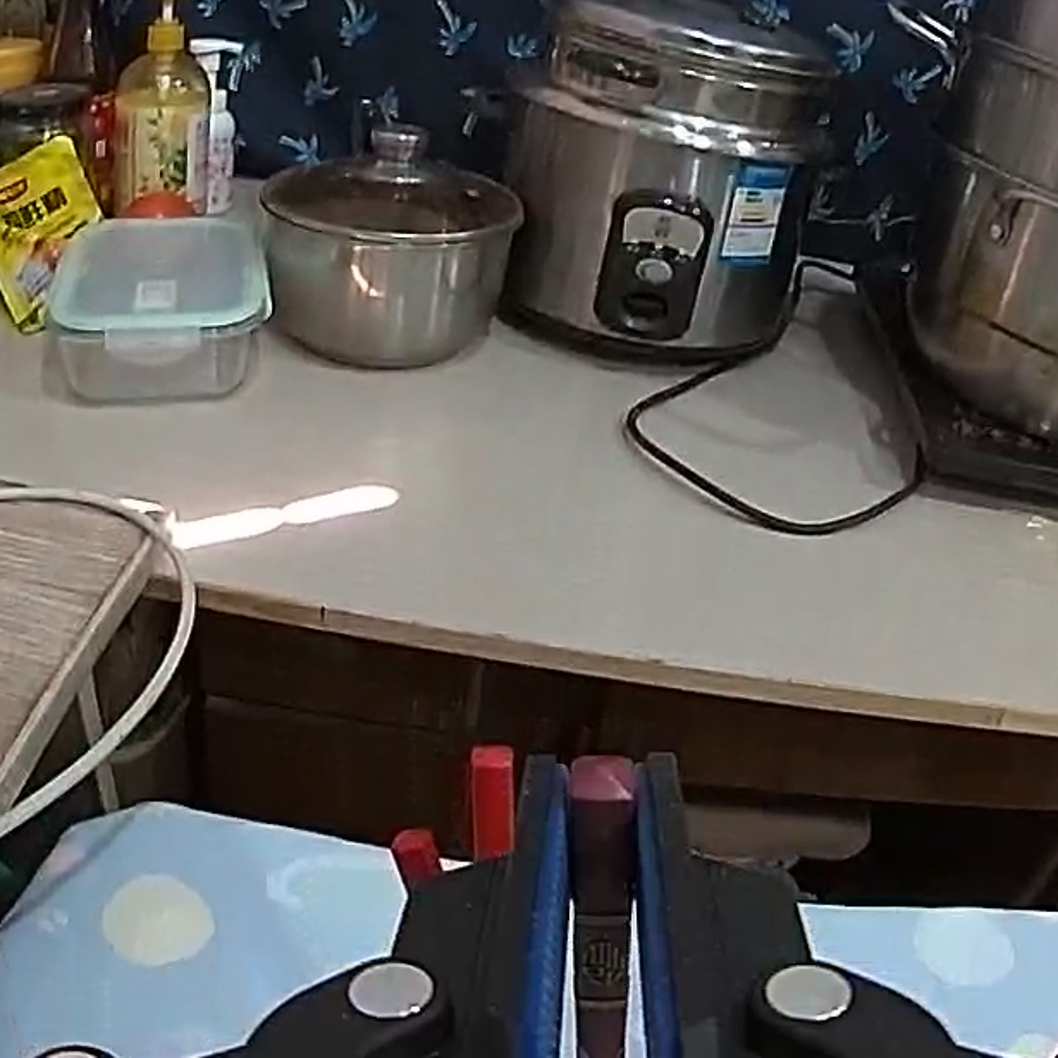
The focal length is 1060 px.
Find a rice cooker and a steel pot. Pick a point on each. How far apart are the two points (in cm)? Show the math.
Rice cooker: pixel (668, 141), depth ≈ 69.5 cm
Steel pot: pixel (391, 250), depth ≈ 67.7 cm
Difference in the image plane ≈ 20.1 cm
Depth difference = 69.5 - 67.7 = 1.8 cm
Total distance = √(difference in the image plane² + depth difference²) = √(20.1² + 1.8²) = 20.2 cm
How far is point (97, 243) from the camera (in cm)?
68.3
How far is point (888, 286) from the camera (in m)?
0.94
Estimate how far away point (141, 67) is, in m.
0.77
